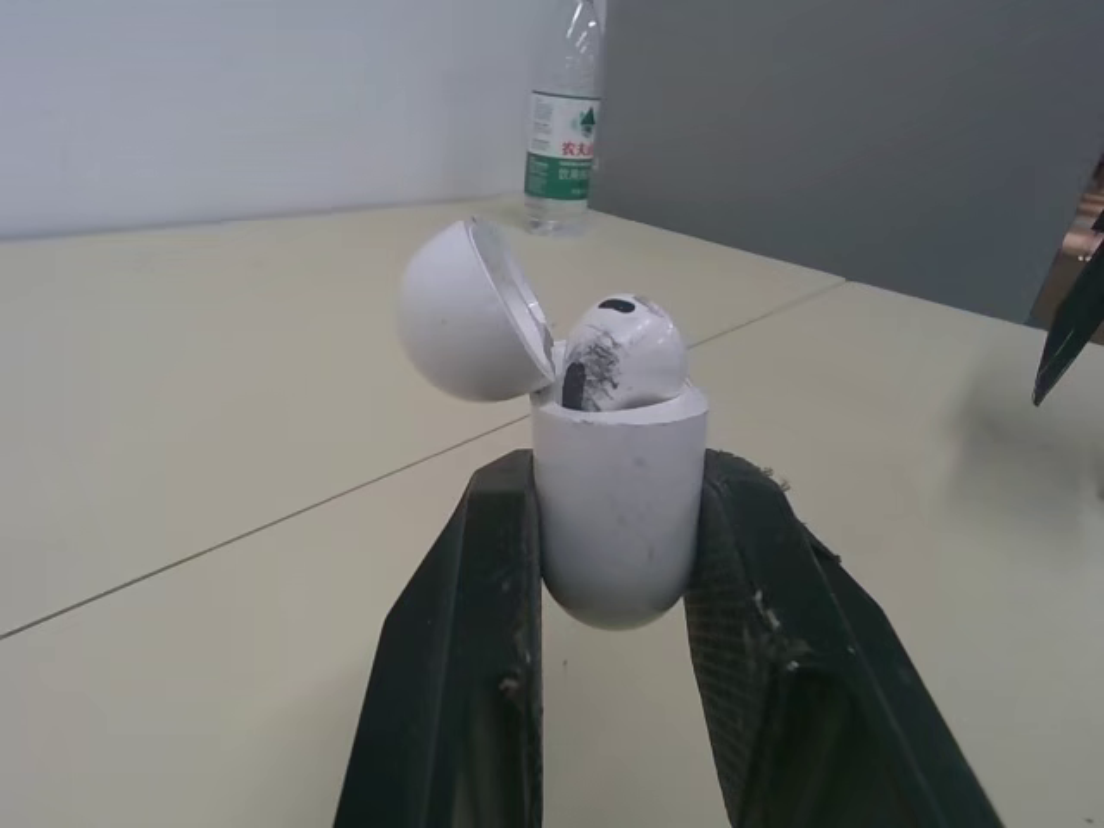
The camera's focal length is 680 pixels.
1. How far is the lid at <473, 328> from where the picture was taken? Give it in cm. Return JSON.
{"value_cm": 7.2}
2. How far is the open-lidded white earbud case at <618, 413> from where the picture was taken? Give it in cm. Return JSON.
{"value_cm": 7.3}
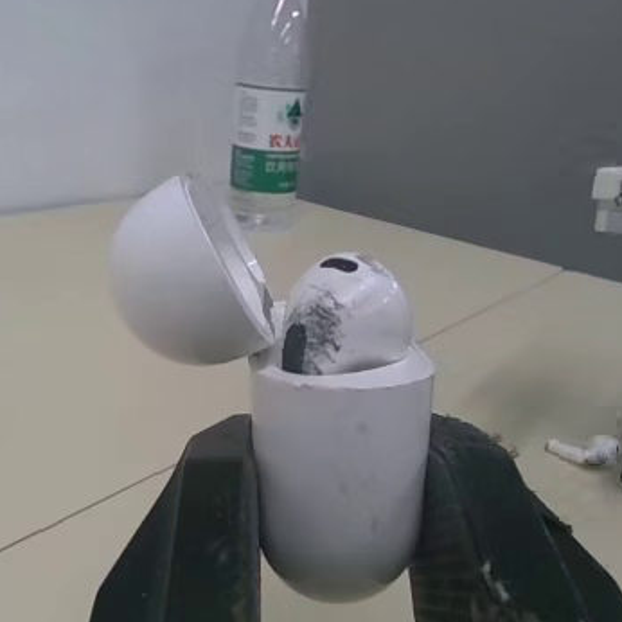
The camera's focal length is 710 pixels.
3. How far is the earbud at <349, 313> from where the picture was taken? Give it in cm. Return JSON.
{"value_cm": 7.4}
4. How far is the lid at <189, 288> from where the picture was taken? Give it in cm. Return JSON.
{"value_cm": 7.5}
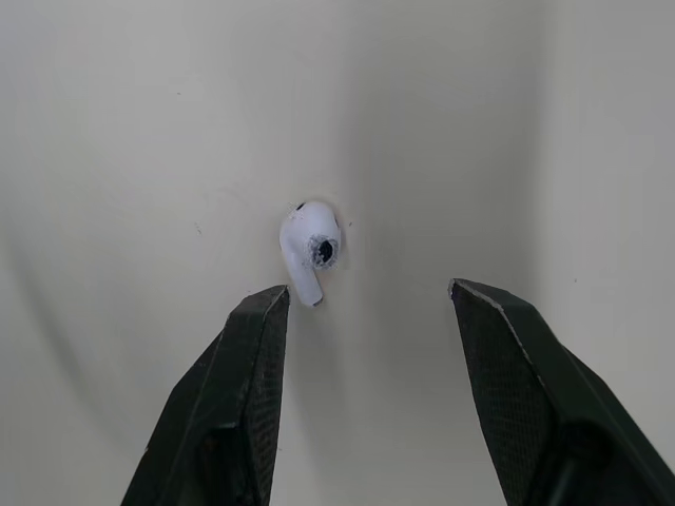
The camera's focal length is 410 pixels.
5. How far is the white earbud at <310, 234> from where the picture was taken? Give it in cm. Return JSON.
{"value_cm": 11.2}
